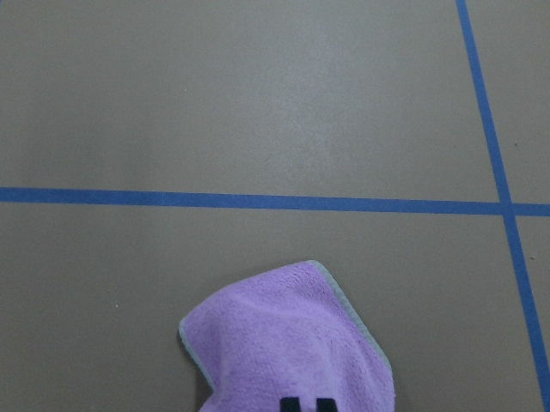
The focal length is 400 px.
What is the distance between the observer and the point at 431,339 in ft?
0.858

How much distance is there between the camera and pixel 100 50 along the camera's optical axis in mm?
303

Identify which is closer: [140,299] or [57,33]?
[140,299]

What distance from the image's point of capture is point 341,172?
295 mm

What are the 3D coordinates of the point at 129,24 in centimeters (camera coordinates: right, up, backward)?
(-11.7, 14.3, -31.5)

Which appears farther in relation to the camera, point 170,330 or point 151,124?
point 151,124

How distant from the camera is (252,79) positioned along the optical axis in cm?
31.3

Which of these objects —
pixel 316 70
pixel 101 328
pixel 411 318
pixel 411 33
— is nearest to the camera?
pixel 101 328

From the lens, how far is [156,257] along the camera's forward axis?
0.257 m

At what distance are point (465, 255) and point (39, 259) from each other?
0.286 metres

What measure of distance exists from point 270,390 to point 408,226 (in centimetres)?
15.9

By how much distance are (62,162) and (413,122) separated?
0.863 feet

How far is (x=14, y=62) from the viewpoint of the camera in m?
0.291

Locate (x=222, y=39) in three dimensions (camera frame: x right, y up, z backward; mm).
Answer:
(-44, 134, -322)

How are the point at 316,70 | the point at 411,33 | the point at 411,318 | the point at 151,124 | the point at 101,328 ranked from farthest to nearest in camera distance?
1. the point at 411,33
2. the point at 316,70
3. the point at 151,124
4. the point at 411,318
5. the point at 101,328

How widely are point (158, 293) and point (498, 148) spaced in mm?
283

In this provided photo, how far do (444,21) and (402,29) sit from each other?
45mm

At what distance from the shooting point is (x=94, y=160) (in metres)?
0.273

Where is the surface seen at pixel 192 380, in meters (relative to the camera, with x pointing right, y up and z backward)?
(-0.049, -0.104, -0.235)

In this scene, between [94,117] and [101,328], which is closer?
[101,328]

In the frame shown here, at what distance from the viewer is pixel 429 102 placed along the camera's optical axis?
32.8 cm

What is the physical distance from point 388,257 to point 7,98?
291mm

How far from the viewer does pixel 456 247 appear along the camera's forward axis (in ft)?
0.941
